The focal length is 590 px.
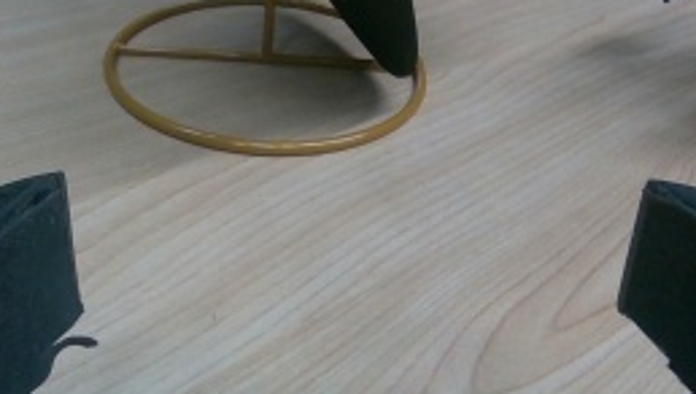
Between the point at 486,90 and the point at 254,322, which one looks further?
the point at 486,90

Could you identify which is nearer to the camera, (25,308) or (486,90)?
(25,308)

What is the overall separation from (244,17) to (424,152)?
0.150 metres

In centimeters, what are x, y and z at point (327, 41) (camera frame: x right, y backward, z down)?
(-1.2, -32.3, -8.6)

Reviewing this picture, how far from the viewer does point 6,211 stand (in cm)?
7.5

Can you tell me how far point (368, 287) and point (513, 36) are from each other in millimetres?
230

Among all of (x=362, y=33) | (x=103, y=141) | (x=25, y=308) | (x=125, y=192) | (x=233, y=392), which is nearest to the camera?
(x=25, y=308)

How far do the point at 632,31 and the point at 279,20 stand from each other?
227 millimetres

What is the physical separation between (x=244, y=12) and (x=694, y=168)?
0.245 m

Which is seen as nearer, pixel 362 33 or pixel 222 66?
pixel 362 33

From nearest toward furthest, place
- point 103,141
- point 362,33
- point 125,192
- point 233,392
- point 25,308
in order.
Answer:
1. point 25,308
2. point 233,392
3. point 125,192
4. point 103,141
5. point 362,33

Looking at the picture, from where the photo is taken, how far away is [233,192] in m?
0.216

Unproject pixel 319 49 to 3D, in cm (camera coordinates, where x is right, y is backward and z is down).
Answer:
(-1.6, -31.4, -7.9)

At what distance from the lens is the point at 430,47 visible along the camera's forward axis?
1.097ft

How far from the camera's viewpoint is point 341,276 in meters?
0.192

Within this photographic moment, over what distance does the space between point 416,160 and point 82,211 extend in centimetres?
13.3

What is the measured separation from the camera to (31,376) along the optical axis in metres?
0.079

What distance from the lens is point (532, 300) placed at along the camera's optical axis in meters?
0.195

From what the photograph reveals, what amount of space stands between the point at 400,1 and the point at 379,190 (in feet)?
0.245

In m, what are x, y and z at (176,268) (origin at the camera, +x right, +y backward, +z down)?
(-0.055, -0.184, 0.023)

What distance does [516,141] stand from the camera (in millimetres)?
268

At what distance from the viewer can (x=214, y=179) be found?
0.726ft

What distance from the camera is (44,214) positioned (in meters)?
0.080
